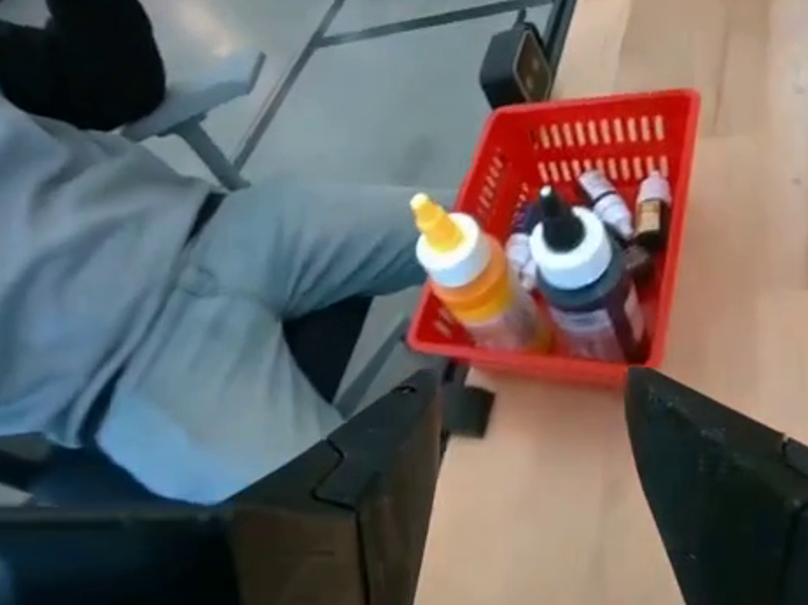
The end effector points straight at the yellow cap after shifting 2.6 cm left and 0.4 cm up.
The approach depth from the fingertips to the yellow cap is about 11.5 cm.
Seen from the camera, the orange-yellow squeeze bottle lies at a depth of 22.9 cm.
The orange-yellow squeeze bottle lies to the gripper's left.
